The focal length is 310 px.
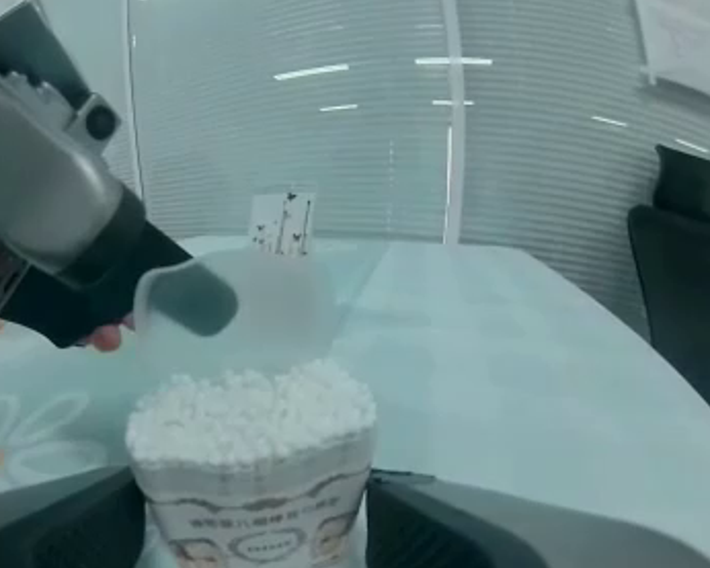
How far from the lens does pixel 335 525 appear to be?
9.1cm

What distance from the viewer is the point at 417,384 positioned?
0.23 meters

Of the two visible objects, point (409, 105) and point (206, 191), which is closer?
point (409, 105)

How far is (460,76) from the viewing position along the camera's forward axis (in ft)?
2.45

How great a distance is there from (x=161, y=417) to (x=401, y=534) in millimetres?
70

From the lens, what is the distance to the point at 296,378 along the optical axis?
8.3 cm

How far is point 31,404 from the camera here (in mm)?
134

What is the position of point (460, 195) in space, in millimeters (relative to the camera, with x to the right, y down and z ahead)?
(278, -226, 828)

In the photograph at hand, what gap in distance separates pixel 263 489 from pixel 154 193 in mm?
1227

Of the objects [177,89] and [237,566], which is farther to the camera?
[177,89]

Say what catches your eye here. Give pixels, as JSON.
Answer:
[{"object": "clear round lid", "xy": [208, 298]}]

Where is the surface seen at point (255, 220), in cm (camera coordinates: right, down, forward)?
(-10.4, -7.1, 32.3)

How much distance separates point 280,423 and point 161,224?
1.20 m

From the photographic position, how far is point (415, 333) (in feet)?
1.04

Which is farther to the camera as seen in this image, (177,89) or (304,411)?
(177,89)

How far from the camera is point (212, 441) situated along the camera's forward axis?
0.06 m

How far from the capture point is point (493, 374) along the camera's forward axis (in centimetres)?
25.0

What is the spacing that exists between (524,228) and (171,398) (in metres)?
0.93
